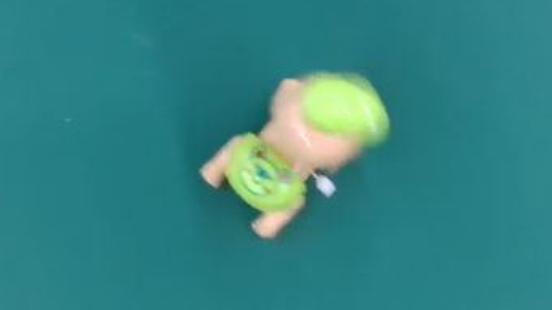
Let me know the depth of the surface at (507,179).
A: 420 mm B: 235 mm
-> A
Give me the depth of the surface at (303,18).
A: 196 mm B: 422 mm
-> B
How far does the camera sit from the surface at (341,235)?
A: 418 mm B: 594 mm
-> A
